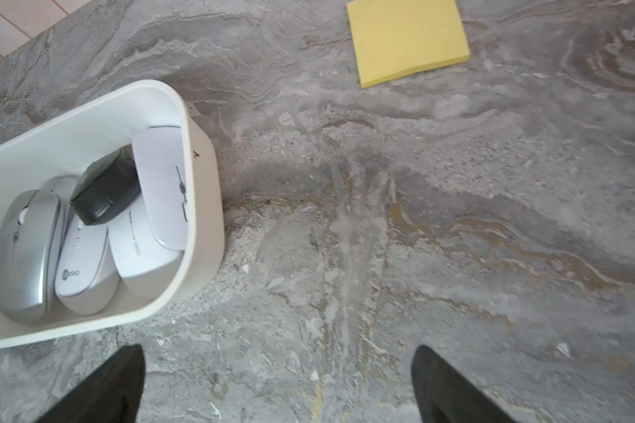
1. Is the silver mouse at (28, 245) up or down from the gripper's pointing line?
down
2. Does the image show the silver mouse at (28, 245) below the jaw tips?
no
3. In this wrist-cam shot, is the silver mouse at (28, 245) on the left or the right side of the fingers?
left
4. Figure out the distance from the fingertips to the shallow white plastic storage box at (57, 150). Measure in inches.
11.6in
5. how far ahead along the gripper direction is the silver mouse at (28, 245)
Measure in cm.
15.3cm
